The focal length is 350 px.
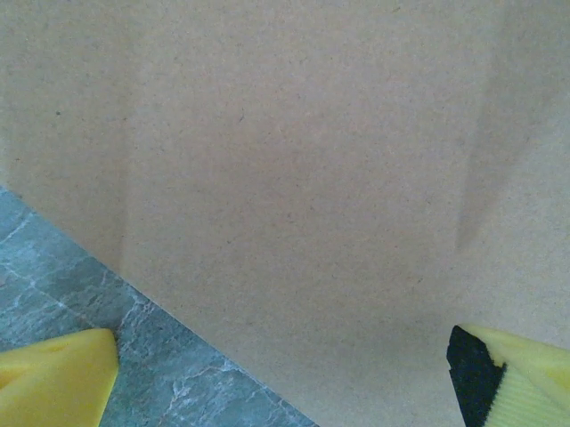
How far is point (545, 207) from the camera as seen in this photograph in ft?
0.337

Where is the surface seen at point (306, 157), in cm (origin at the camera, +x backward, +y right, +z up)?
(-9.2, 0.7, 1.5)

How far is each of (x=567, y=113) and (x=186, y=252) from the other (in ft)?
0.372

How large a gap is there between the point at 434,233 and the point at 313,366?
51mm

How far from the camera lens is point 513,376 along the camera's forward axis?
67mm

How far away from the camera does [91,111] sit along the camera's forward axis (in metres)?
0.084

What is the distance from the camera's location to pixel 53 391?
0.226 feet

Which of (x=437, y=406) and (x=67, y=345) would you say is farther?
(x=437, y=406)

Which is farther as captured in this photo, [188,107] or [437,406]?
[437,406]

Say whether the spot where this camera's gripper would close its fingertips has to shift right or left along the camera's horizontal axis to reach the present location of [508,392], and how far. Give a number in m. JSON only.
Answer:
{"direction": "right", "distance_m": 0.044}

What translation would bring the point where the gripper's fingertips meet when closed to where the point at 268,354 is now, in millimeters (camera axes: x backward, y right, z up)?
(-5, -5, -5)

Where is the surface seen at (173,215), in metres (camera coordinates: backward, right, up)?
(-0.090, -0.028, 0.000)

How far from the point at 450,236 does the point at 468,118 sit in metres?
0.033

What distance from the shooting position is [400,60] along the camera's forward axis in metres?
0.091

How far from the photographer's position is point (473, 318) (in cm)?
10.6

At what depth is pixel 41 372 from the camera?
0.068m

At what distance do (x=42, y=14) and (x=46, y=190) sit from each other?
1.60 inches

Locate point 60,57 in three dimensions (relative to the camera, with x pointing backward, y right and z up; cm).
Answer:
(-8.1, -5.2, 3.7)

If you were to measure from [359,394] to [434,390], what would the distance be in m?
0.024

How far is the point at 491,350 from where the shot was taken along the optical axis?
2.93 inches

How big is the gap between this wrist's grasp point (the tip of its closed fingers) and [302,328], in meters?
0.008

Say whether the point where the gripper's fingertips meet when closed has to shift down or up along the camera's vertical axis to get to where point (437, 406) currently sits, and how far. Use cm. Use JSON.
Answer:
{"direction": "down", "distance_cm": 2.6}

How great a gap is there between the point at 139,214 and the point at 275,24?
0.192 ft

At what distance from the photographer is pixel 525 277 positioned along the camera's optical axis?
106 millimetres
